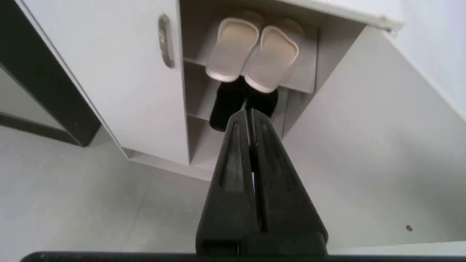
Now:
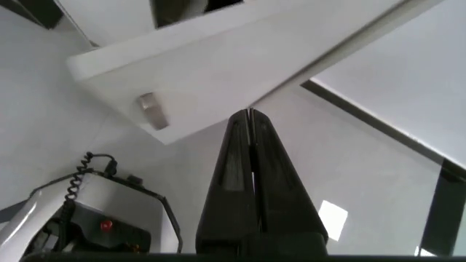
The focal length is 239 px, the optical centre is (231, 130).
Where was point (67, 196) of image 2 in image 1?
out of view
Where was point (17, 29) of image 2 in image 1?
[59, 152]
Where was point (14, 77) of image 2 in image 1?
[56, 194]
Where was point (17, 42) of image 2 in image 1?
[60, 163]
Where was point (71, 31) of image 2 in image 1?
[104, 144]
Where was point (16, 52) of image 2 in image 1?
[58, 171]
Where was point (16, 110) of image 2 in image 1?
[56, 225]
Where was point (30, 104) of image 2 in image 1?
[69, 216]
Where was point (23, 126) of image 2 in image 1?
[63, 239]
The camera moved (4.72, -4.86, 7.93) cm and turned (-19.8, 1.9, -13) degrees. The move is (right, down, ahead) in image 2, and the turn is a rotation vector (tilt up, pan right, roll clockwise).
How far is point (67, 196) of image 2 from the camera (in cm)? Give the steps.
Match in image 1: out of view, so can't triangulate
Estimated depth ≈ 89.7 cm
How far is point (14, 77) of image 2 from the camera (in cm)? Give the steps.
Match in image 1: (56, 194)
Lens distortion: small
With the camera's turn undone = (56, 194) rotated by (19.8, -1.9, 13) degrees = (43, 69)
Parallax in x = 43 − 14 = 29 px
Pixels from centre = 43 − 231 = -188 px
Depth = (focal length × move right − pixels from centre × move ahead) / parallax = (239 × 4.72 − (-188) × 7.93) / 29 = (1128.08 − (-1490.84)) / 29 = 2618.92 / 29 = 90.3 cm
